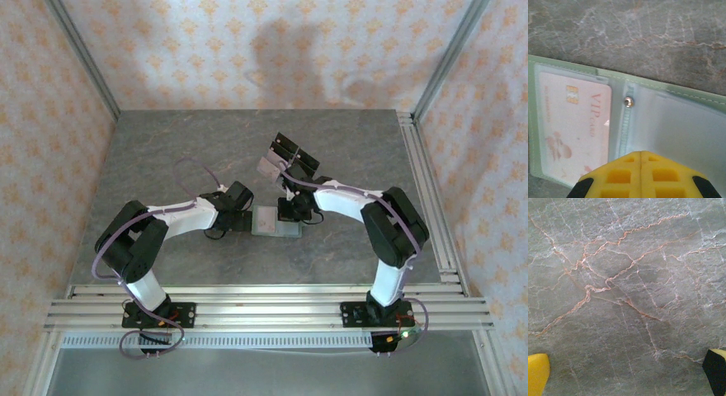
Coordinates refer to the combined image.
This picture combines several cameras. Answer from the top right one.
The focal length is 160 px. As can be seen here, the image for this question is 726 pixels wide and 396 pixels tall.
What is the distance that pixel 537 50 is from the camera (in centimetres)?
12.1

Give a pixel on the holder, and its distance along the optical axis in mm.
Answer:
(701, 123), 84 mm

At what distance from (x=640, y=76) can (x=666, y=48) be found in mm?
21

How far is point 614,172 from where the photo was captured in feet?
0.237

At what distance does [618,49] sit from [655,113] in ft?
0.142

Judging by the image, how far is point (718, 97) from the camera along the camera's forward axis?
77 mm

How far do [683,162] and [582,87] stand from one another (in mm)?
80

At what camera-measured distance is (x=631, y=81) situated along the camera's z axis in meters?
0.094

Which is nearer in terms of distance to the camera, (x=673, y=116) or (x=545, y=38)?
(x=673, y=116)

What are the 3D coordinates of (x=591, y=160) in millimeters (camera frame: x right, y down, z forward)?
(-27, 47, 126)

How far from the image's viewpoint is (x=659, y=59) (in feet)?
0.282

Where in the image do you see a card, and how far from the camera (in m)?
(575,123), 0.122 m

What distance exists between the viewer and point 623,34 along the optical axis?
0.298 feet

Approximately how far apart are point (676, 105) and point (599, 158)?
72 mm

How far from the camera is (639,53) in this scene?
90mm

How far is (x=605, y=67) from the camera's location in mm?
101

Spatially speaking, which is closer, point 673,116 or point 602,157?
point 673,116

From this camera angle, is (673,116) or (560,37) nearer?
(673,116)

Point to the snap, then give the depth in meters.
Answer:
[628,102], 0.099 meters

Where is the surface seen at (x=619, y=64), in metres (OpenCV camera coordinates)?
(-0.005, -0.021, 0.097)
